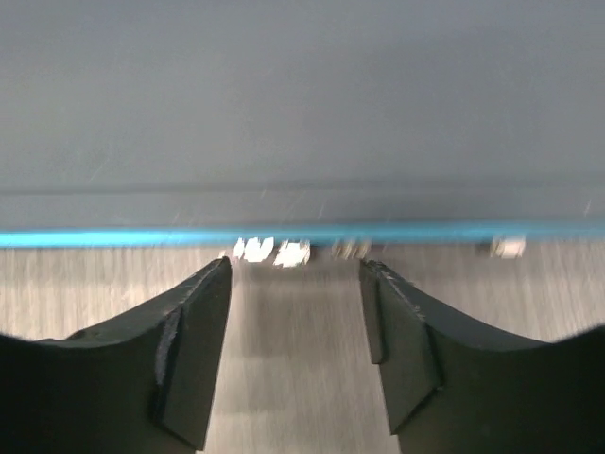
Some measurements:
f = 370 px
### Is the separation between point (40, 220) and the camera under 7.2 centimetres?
No.

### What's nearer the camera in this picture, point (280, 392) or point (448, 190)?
Point (448, 190).

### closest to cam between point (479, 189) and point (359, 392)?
Point (479, 189).

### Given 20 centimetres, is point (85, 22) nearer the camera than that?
Yes.

